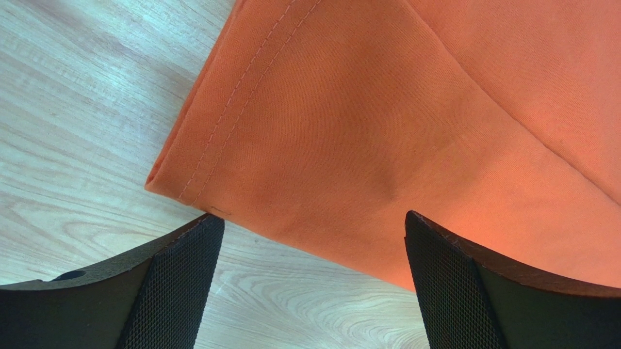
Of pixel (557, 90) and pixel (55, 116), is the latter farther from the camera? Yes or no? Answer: No.
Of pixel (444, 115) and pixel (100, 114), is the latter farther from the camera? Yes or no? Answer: No.
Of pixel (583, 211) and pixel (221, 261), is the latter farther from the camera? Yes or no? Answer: No.
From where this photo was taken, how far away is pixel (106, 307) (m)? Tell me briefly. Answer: About 0.067 meters from the camera.
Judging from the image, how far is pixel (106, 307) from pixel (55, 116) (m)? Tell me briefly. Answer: Looks like 0.092 meters.
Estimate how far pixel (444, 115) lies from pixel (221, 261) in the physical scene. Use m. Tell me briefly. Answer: Approximately 0.134 meters.
